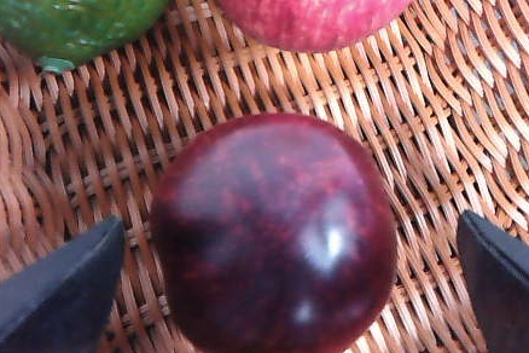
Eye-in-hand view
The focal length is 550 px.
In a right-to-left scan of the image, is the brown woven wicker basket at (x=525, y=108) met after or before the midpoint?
Before.
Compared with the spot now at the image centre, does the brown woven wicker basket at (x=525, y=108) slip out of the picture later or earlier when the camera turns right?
Later.
